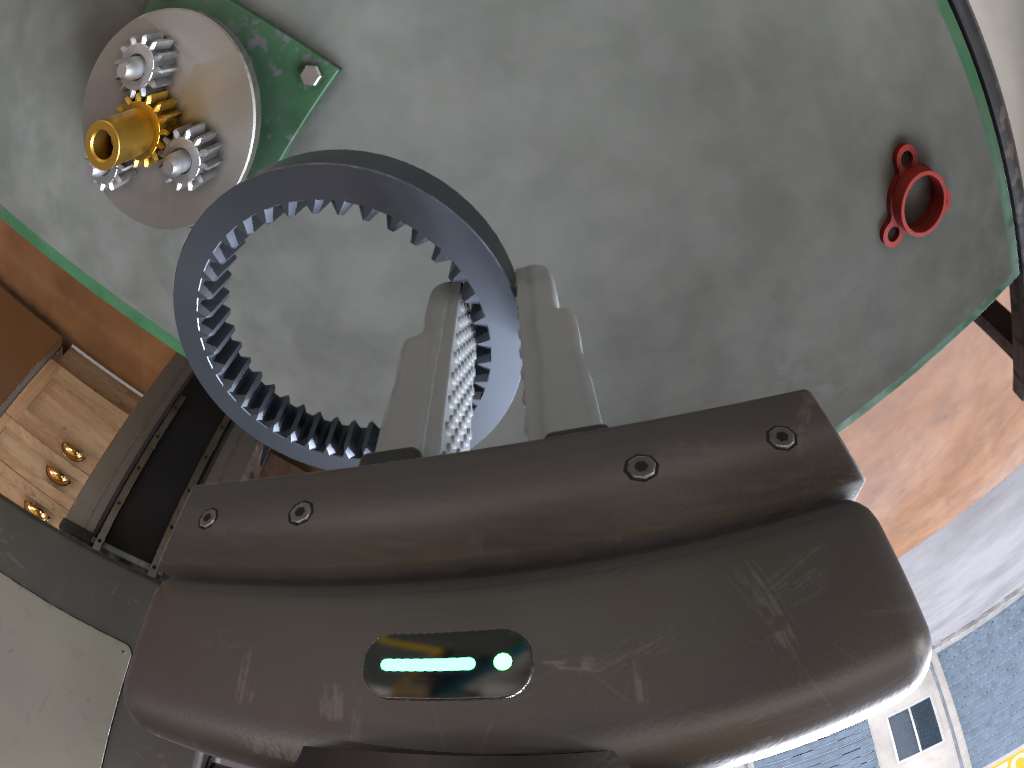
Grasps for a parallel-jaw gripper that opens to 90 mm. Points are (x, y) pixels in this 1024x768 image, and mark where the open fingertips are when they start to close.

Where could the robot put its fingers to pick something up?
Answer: [[901, 256], [926, 148]]

